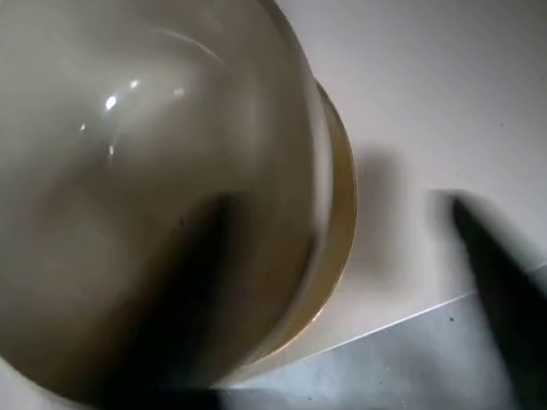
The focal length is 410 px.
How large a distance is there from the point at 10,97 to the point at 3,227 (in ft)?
0.159

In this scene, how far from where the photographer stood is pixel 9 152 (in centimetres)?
16.2

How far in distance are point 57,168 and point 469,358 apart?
0.569 m

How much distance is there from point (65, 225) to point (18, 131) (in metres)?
0.039

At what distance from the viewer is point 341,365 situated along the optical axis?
611 mm

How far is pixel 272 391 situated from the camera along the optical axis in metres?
0.650

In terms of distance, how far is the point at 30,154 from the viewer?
0.167m

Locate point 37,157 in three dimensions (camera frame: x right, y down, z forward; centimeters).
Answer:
(-9.1, -1.9, 16.8)

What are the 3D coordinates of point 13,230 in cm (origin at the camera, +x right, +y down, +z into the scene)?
(-9.9, 1.0, 16.4)

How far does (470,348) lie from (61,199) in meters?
0.560

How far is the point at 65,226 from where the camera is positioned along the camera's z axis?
16.9cm

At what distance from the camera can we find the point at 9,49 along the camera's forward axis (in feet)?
0.490

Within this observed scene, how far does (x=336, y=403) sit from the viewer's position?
24.15 inches

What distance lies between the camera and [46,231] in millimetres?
169

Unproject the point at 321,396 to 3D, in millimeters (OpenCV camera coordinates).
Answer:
(75, 298, 622)

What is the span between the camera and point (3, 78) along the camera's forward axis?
0.153 metres
